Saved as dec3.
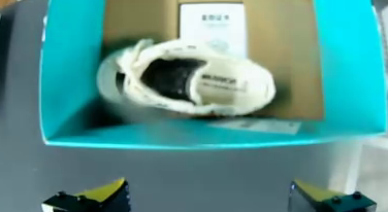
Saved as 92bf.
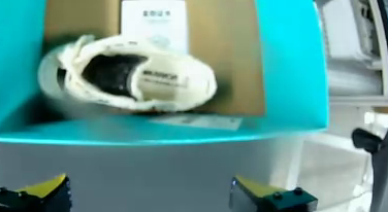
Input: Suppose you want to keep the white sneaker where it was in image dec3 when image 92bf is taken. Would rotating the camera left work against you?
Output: no
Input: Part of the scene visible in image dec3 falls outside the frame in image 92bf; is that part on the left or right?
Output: left
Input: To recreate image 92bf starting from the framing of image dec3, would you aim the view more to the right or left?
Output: right
